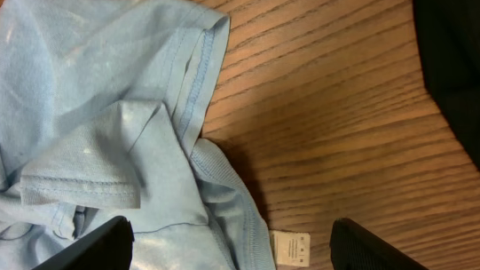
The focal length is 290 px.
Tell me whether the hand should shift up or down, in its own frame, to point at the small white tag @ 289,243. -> Down
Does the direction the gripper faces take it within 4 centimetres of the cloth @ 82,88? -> No
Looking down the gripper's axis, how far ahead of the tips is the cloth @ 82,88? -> 97 millimetres
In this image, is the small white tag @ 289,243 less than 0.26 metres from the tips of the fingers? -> Yes
